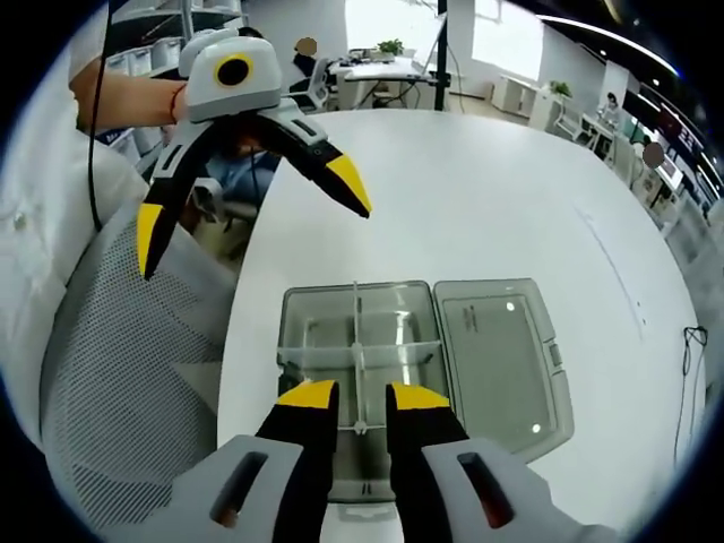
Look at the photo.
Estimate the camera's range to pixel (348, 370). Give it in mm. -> 190
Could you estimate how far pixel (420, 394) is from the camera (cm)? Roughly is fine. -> 9
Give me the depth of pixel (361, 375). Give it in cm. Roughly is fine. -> 18
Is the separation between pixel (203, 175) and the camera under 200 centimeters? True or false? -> True.
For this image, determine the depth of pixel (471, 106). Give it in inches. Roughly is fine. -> 115
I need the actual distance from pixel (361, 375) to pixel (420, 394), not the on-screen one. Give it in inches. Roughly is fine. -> 4
